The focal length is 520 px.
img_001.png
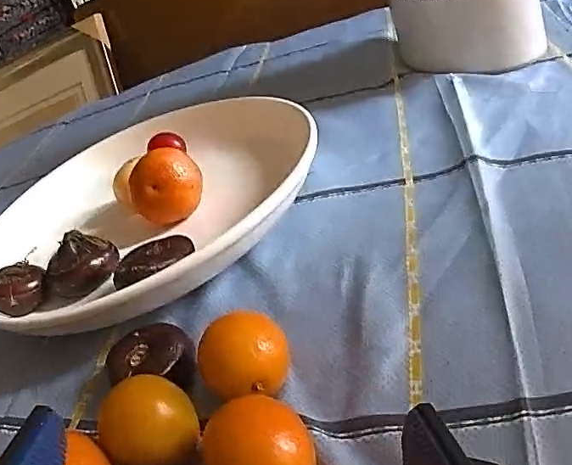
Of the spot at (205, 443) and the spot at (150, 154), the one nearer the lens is the spot at (205, 443).
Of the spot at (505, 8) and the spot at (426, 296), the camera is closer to the spot at (426, 296).
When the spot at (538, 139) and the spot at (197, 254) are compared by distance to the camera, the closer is the spot at (197, 254).
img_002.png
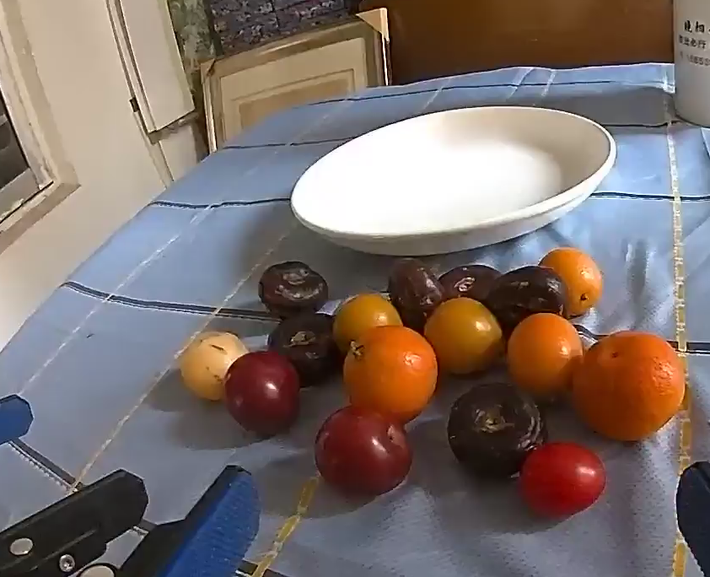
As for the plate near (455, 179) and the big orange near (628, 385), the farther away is the plate.
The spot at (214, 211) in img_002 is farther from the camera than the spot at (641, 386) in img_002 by thirty-nine centimetres.
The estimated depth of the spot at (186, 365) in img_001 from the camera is twenty-two centimetres.
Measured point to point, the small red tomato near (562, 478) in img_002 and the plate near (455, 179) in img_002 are thirty-one centimetres apart.
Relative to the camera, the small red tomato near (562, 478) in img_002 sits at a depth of sixteen centimetres.
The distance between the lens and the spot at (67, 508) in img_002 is twelve centimetres.
